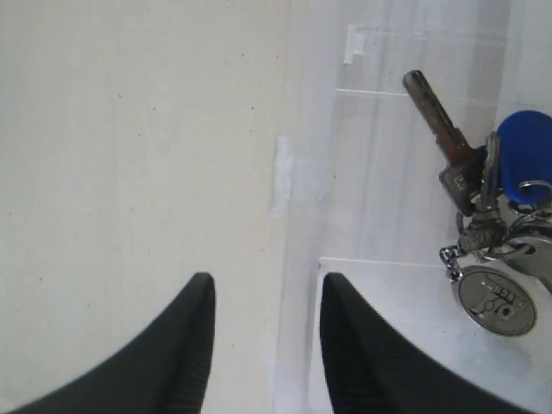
Input: For the log: distance between the surface at (64, 60) and the surface at (91, 153)? Use cm.
Output: about 6.5 centimeters
Input: Which sits closer to the camera, the surface at (153, 368) or the surface at (91, 153), in this frame?
Output: the surface at (153, 368)
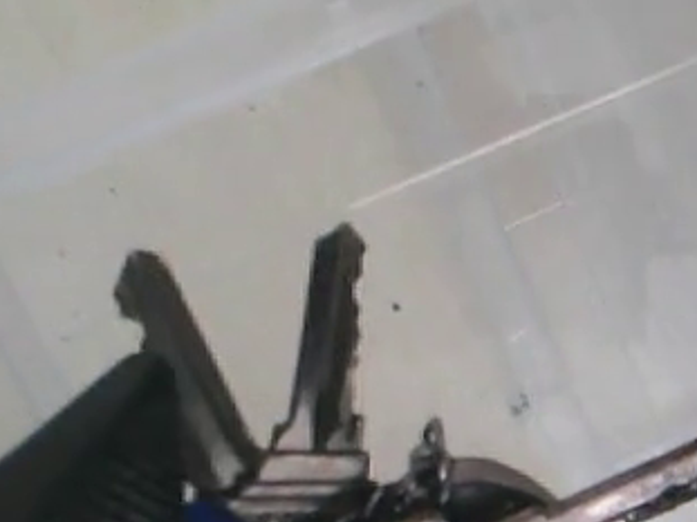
Input: For the log: distance between the surface at (498, 50) and the surface at (357, 92)? Use cm.
Output: about 3.9 centimeters
Input: Which sits closer to the camera, the surface at (357, 92) or the surface at (128, 478), in this frame?
Output: the surface at (128, 478)
